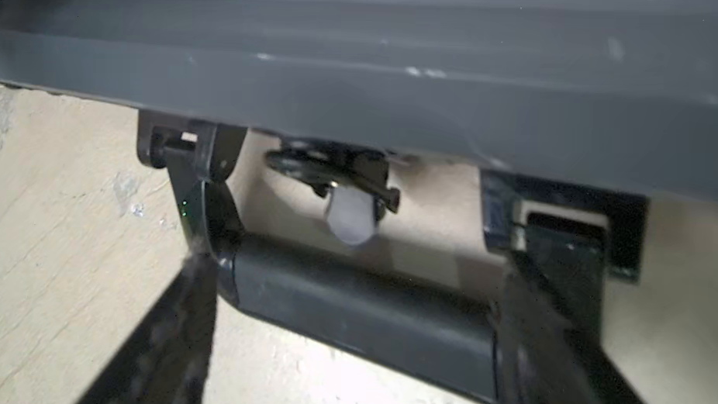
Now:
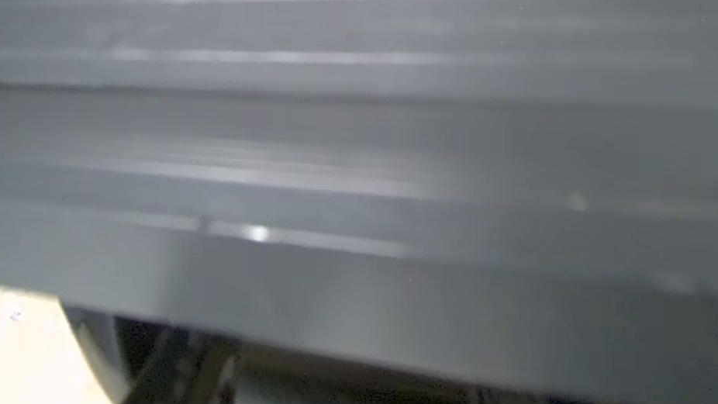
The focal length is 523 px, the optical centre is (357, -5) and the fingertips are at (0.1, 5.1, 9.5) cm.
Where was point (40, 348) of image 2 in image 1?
[150, 236]
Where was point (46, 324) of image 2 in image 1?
[157, 220]
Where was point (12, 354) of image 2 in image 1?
[132, 238]
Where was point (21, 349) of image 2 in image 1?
[138, 235]
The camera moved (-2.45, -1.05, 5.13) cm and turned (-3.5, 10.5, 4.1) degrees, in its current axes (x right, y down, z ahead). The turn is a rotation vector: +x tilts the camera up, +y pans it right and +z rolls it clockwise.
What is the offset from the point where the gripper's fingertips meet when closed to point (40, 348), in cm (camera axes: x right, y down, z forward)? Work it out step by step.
In image 1: (150, 236)
Lens distortion: small
Corrected for the turn = (150, 236) rotated by (3.5, -10.5, -4.1) degrees = (56, 237)
Parallax in y = 237 − 348 = -111 px
Pixels from centre = 237 − (-5) = 242 px
Depth = (focal length × move down − pixels from centre × move ahead) / parallax = (523 × (-1.05) − 242 × 5.13) / (-111) = (-549.15 − 1241.46) / (-111) = -1790.61 / (-111) = 16.1 cm
Right of the camera ≈ -9.8 cm
Down from the camera ≈ 10.2 cm
From the fingertips = (right, down, depth) − fingertips = (-9.8, 10.2, 16.1) − (0.1, 5.1, 9.5) = (-9.9, 5.1, 6.6) cm
Between the fingers? no
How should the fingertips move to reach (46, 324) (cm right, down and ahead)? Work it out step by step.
In image 1: (157, 220)
Lens distortion: small
Corrected for the turn = (157, 220) rotated by (3.5, -10.5, -4.1) degrees = (62, 219)
Parallax in y = 219 − 324 = -105 px
Pixels from centre = 219 − (-5) = 224 px
Depth = (focal length × move down − pixels from centre × move ahead) / parallax = (523 × (-1.05) − 224 × 5.13) / (-105) = (-549.15 − 1149.12) / (-105) = -1698.27 / (-105) = 16.2 cm
Right of the camera ≈ -9.7 cm
Down from the camera ≈ 9.5 cm
From the fingertips = (right, down, depth) − fingertips = (-9.7, 9.5, 16.2) − (0.1, 5.1, 9.5) = (-9.8, 4.4, 6.7) cm
Between the fingers? no
